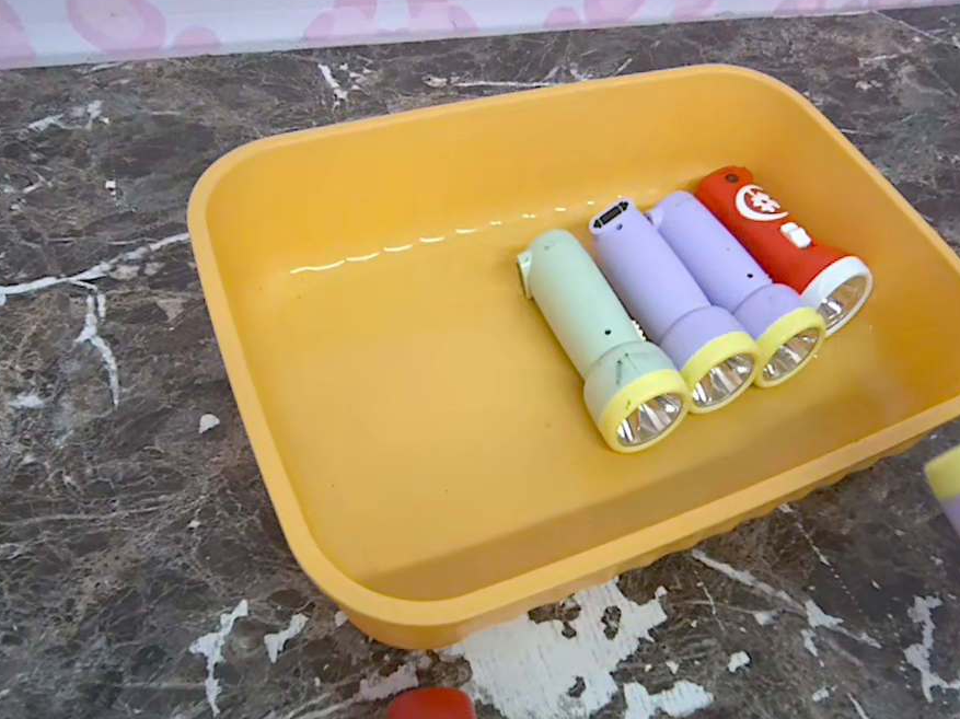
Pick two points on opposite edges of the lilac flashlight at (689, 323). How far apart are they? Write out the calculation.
True size ≈ 12.1 cm
Edges: (612, 205), (736, 396)
Apparent size = √((736 − 612)² + (396 − 205)²) = 228 px
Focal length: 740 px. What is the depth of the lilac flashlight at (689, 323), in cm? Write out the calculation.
Depth = focal length × true size ÷ apparent size = 740 × 12.1 ÷ 228 = 39.3 cm
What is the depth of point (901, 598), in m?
0.355
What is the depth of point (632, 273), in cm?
39.7
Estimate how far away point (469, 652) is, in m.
0.313
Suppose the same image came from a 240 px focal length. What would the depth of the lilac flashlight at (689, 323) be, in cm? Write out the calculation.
Depth = focal length × true size ÷ apparent size = 240 × 12.1 ÷ 228 = 12.7 cm
